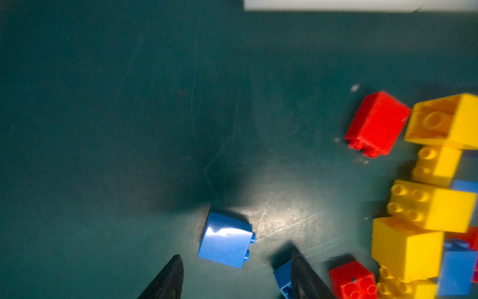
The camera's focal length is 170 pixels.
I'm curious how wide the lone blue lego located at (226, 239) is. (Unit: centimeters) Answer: roughly 3.9cm
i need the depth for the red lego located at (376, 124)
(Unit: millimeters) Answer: Roughly 135mm from the viewpoint.
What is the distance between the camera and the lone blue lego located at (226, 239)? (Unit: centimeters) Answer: It's 13.7cm away.
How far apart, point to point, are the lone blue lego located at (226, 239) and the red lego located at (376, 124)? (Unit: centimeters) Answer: Roughly 15.0cm in a straight line.
